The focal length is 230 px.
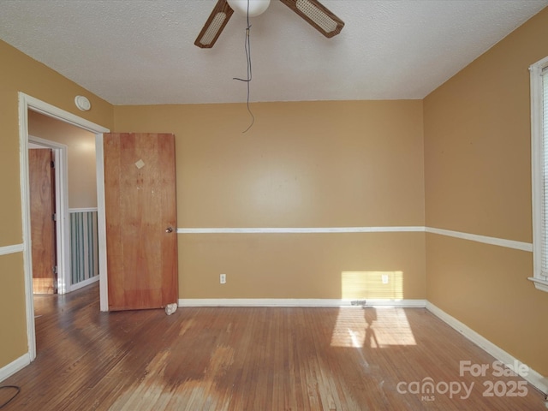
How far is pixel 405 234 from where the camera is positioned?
9.37 ft

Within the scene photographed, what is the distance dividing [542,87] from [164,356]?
3456 millimetres

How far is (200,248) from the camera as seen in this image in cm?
295

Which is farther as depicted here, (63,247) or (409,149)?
(63,247)

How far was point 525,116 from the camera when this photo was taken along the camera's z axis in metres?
1.67

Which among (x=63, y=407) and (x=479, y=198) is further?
(x=479, y=198)

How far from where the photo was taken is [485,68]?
1.99 m

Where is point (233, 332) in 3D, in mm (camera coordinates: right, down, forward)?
(-406, 1271, 2324)

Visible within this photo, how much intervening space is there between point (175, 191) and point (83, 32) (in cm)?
160

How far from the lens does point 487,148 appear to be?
6.52ft

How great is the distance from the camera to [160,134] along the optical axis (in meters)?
2.81

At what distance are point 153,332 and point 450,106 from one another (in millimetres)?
3807

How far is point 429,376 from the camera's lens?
1710 mm

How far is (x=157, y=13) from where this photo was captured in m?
1.53

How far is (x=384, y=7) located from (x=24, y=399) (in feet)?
11.5

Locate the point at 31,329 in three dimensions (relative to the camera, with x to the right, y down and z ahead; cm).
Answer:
(-202, 103, 194)

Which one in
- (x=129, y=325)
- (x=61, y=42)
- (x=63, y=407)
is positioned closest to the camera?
(x=63, y=407)

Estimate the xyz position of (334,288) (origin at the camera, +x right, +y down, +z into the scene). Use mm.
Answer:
(745, 1020, 2871)

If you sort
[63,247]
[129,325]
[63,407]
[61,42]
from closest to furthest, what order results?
[63,407]
[61,42]
[129,325]
[63,247]

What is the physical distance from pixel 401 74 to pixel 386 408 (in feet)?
9.04

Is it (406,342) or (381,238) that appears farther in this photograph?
(381,238)

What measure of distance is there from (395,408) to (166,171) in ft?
9.82

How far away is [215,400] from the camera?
152 centimetres
